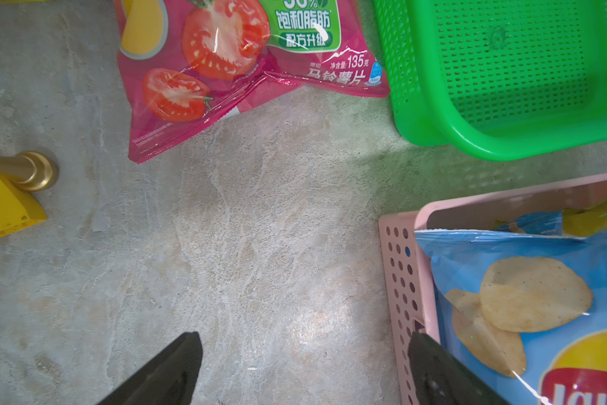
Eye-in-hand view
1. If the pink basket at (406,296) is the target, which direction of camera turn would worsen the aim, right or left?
left
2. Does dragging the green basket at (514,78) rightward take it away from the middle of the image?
yes
